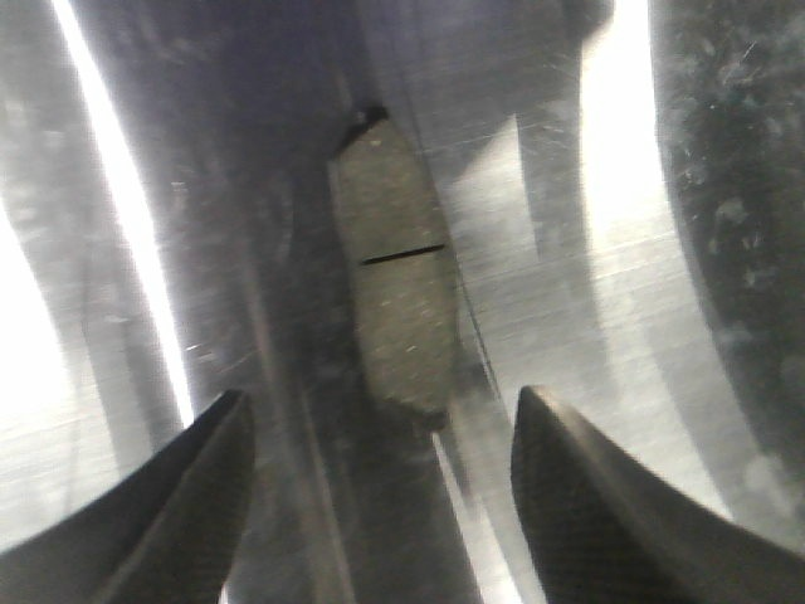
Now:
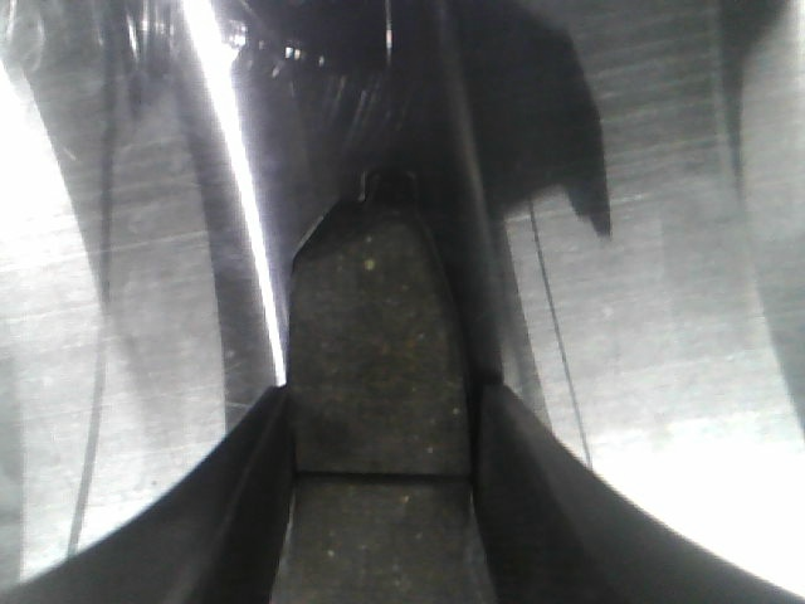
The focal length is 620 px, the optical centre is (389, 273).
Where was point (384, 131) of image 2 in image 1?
[393, 92]
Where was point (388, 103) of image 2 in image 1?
[394, 78]
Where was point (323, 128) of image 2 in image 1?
[362, 91]
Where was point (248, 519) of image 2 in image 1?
on the gripper
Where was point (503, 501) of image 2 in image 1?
on the gripper
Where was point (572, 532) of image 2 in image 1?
on the gripper
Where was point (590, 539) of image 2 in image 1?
on the gripper
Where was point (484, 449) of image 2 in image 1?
on the gripper
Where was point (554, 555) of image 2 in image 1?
on the gripper
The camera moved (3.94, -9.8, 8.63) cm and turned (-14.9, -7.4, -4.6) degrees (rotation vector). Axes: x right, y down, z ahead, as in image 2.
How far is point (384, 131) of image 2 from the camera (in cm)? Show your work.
In image 1: (393, 92)
Lens distortion: small
Corrected for the turn = (393, 92) rotated by (14.9, 7.4, 4.6) degrees = (503, -101)
Disparity in y = -101 − 131 = -232 px
Pixels from centre = -101 − 273 = -374 px
Depth = (focal length × move down − pixels from centre × move ahead) ÷ disparity = (620 × (-9.8) − (-374) × 8.63) ÷ (-232) = (-6076 − (-3227.62)) ÷ (-232) = -2848.38 ÷ (-232) = 12.3 cm
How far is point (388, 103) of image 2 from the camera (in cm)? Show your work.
In image 1: (394, 78)
Lens distortion: small
Corrected for the turn = (394, 78) rotated by (14.9, 7.4, 4.6) degrees = (506, -119)
Disparity in y = -119 − 103 = -222 px
Pixels from centre = -119 − 273 = -392 px
Depth = (focal length × move down − pixels from centre × move ahead) ÷ disparity = (620 × (-9.8) − (-392) × 8.63) ÷ (-222) = (-6076 − (-3382.96)) ÷ (-222) = -2693.04 ÷ (-222) = 12.1 cm
